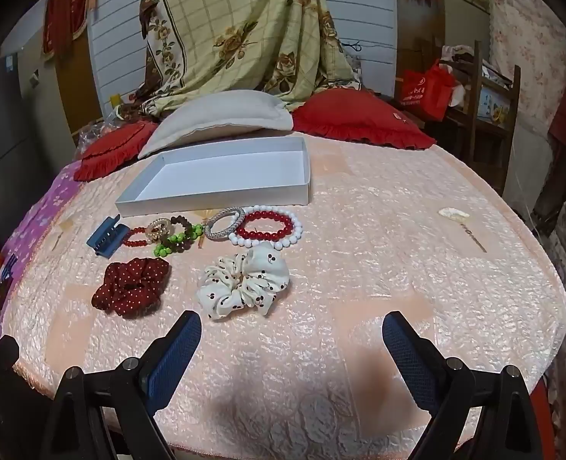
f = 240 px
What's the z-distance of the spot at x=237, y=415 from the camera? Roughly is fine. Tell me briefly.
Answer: From where the picture was taken, the spot at x=237, y=415 is about 14 cm away.
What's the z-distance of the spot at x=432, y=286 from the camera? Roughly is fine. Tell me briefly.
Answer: From where the picture was taken, the spot at x=432, y=286 is about 21 cm away.
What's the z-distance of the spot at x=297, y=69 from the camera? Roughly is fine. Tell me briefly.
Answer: From where the picture was taken, the spot at x=297, y=69 is about 93 cm away.
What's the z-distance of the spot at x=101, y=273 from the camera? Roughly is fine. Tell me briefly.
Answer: From where the picture was taken, the spot at x=101, y=273 is about 26 cm away.
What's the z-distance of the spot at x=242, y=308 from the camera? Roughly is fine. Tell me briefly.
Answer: From where the picture was taken, the spot at x=242, y=308 is about 20 cm away.
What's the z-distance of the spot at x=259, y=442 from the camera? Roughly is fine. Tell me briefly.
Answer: From where the picture was taken, the spot at x=259, y=442 is about 12 cm away.
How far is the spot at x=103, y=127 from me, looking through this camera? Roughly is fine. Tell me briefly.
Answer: From where the picture was taken, the spot at x=103, y=127 is about 86 cm away.
